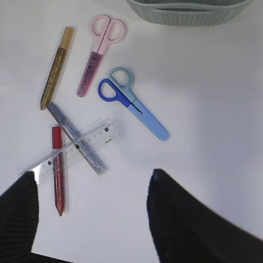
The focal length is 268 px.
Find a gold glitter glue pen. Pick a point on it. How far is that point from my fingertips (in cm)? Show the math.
Where the fingertips would meet: at (91, 177), depth ≈ 12.1 cm
Gold glitter glue pen: at (55, 68), depth ≈ 40.4 cm
Ahead = object depth - fingertip depth = 40.4 - 12.1 = 28.3 cm
Right of the fingertips ≈ -5.6 cm
Down from the fingertips ≈ -10.5 cm
Straight-line distance = √(ahead² + right² + down²) = √(28.3² + (-5.6)² + (-10.5)²) = 30.7 cm
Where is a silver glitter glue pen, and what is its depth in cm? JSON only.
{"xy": [77, 137], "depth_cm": 39.5}
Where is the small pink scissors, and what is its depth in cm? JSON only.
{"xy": [98, 52], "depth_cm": 39.7}
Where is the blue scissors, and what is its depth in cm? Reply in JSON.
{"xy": [133, 104], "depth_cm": 37.6}
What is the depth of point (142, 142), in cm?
37.7
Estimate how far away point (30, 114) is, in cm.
42.7
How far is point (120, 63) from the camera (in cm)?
38.8
